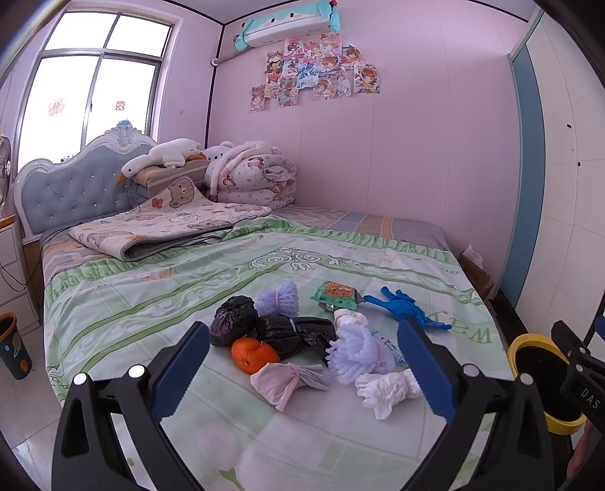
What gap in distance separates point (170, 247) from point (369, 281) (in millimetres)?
610

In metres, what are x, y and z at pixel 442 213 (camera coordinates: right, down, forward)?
(1.015, -0.315, 1.457)

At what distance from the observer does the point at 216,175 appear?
1.495 m

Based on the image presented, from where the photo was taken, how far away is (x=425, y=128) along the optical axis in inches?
51.93

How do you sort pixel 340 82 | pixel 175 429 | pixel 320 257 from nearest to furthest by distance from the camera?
pixel 175 429 → pixel 320 257 → pixel 340 82

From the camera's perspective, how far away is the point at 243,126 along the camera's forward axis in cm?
197.6

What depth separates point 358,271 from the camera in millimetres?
598

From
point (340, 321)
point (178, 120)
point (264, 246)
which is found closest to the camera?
point (340, 321)

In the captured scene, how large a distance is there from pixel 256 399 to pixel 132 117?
100.05 inches

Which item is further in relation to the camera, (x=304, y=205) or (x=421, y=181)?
(x=304, y=205)

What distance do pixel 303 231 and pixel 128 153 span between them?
1636mm

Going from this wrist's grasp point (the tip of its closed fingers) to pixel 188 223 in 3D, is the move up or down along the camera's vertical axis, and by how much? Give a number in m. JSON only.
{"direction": "up", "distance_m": 0.172}

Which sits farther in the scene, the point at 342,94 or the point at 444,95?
the point at 342,94

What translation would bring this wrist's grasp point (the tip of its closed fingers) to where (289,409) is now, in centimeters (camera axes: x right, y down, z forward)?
(-1.4, 12.1, 6.8)

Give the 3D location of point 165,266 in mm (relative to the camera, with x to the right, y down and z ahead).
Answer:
(-364, 25, 538)

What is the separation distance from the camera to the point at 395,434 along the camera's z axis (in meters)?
0.163

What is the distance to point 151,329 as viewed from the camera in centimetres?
29.2

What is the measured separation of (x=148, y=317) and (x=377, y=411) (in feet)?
1.191

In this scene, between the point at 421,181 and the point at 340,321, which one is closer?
the point at 340,321

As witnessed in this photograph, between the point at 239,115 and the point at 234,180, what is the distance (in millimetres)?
1037

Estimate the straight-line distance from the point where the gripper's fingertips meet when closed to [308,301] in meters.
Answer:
0.307

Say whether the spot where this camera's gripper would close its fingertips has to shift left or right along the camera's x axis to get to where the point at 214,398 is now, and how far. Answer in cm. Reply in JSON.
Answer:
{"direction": "left", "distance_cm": 9.3}

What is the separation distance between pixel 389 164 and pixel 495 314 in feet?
4.617

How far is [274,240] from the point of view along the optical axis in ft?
2.782

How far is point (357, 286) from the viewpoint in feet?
1.658

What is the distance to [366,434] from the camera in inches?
6.60

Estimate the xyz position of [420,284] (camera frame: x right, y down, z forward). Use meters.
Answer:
(0.287, 0.068, 0.516)
